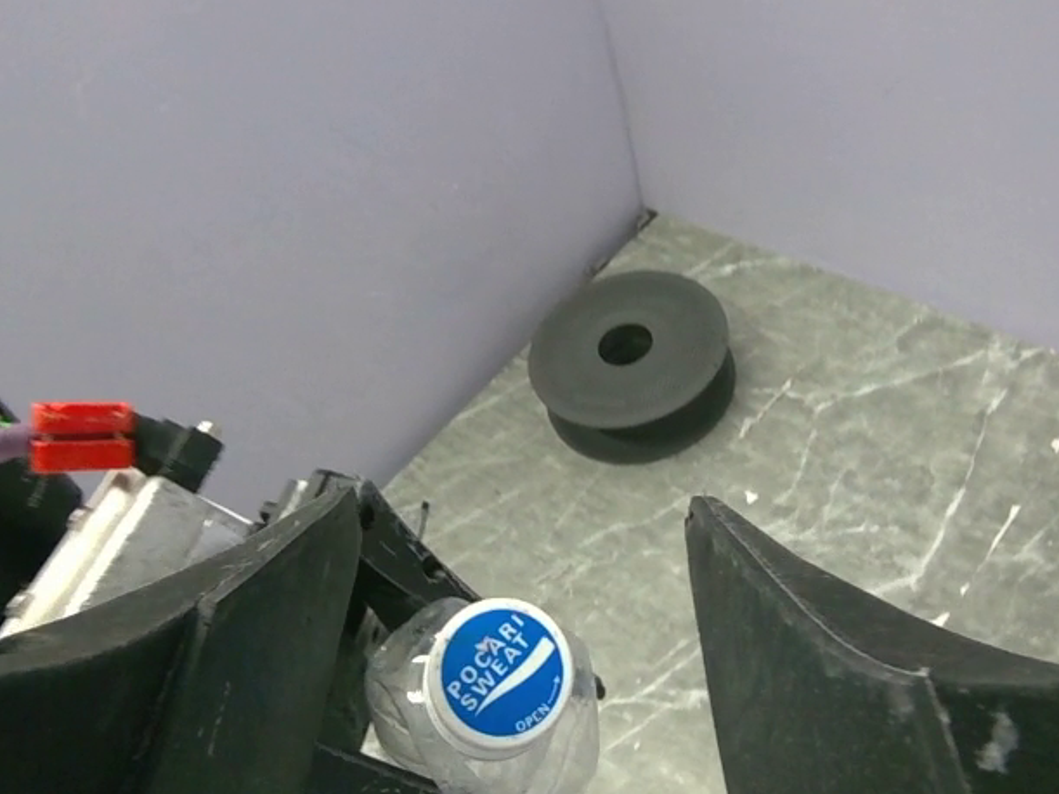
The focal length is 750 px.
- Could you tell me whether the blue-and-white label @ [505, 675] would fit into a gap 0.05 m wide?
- Yes.
